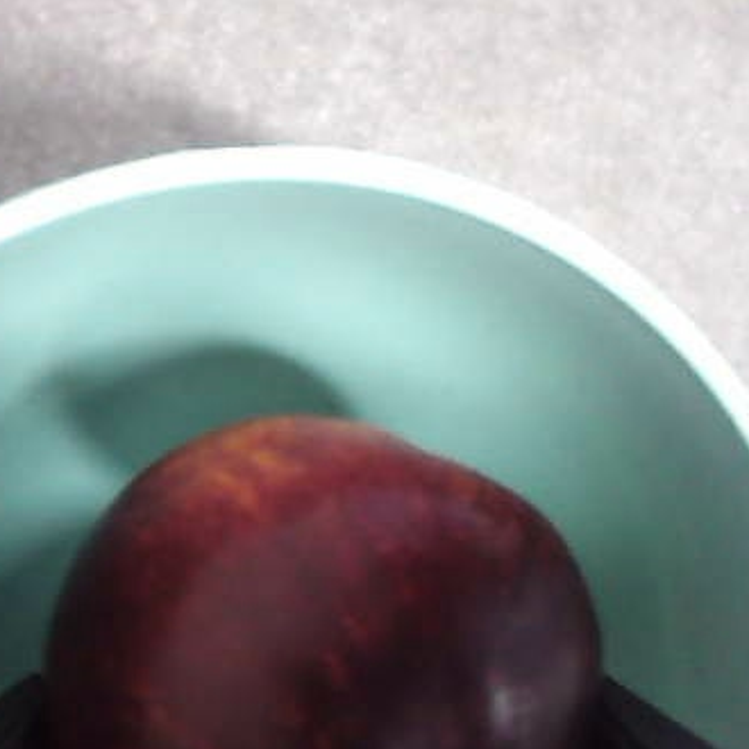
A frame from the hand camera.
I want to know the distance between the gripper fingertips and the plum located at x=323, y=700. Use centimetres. Roughly 3.6 centimetres
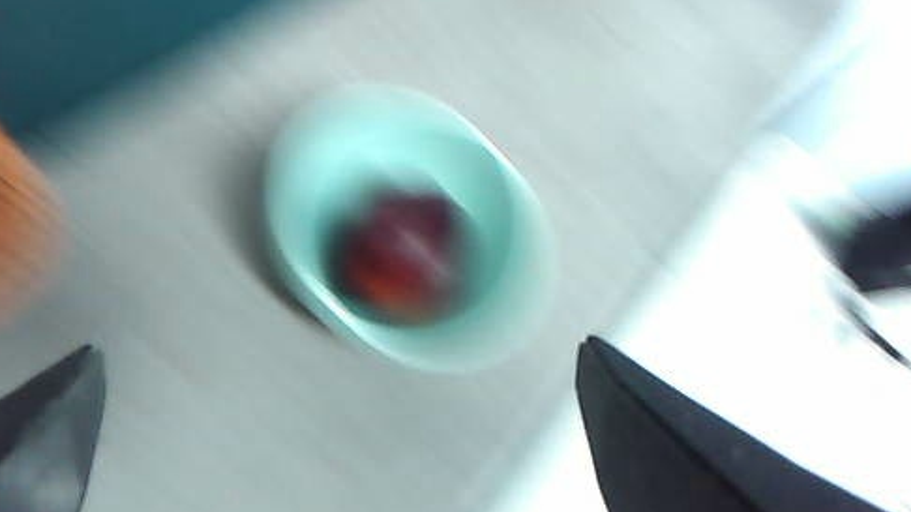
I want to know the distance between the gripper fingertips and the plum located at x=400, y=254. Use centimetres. Roughly 24.2 centimetres
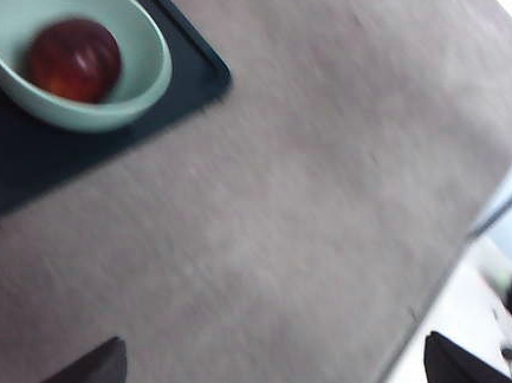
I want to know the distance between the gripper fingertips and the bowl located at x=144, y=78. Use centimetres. Roughly 31.5 centimetres
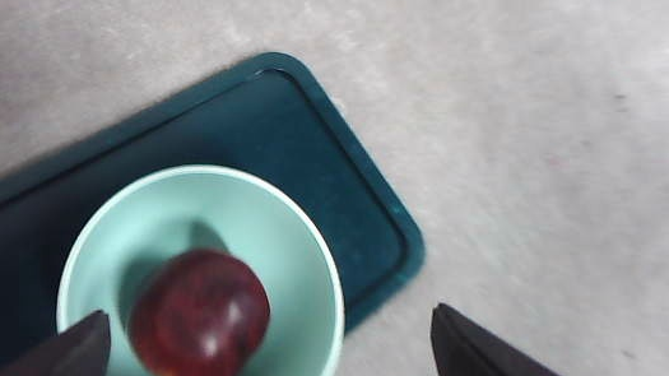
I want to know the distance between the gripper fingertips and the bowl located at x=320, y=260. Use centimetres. Roughly 15.2 centimetres
